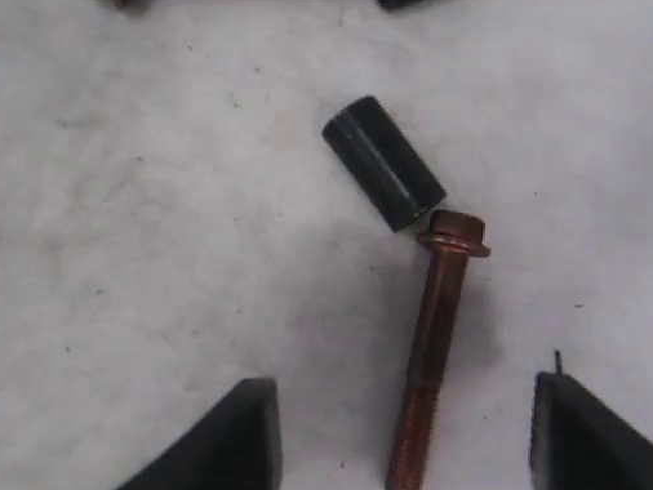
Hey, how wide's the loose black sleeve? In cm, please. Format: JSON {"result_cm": 1.7}
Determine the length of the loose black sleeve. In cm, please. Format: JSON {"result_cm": 3.4}
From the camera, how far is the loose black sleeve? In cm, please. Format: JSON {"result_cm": 16.1}
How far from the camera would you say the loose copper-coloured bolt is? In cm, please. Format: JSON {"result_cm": 16.3}
